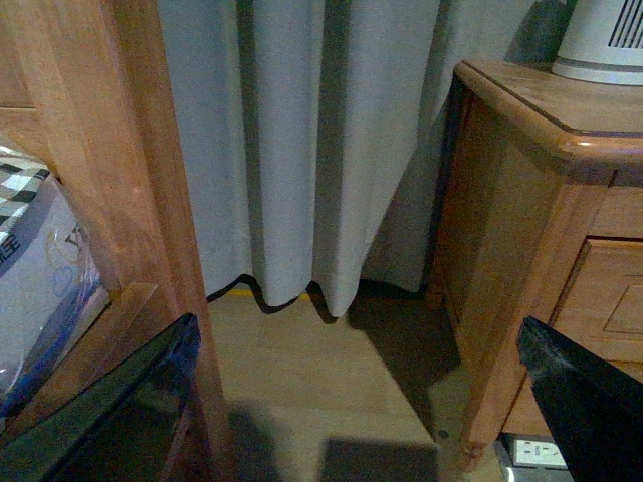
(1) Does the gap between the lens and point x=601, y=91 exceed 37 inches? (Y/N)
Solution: N.
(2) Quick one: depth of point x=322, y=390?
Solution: About 27.8 inches.
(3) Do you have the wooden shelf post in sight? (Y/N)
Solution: Y.
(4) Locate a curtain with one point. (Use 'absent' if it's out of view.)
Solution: x=302, y=141
